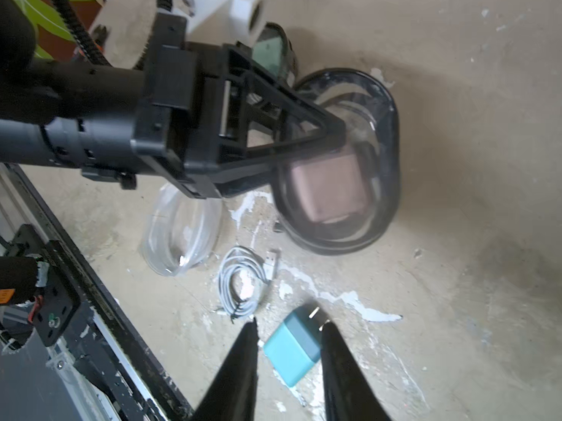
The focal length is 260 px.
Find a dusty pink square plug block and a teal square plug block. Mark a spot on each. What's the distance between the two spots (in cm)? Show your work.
Dusty pink square plug block: at (326, 190), depth ≈ 15.2 cm
Teal square plug block: at (294, 353), depth ≈ 21.8 cm
Offset across the image ≈ 13.0 cm
Depth offset = 21.8 - 15.2 = 6.6 cm
Straight-line distance = sqrt(offset across the image^2 + depth offset^2) = sqrt(13.0^2 + 6.6^2) = 14.6 cm
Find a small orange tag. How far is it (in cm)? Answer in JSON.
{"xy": [3, 296], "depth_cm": 33.6}
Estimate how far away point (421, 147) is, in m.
0.241
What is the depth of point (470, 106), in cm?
23.4
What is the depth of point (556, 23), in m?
0.224
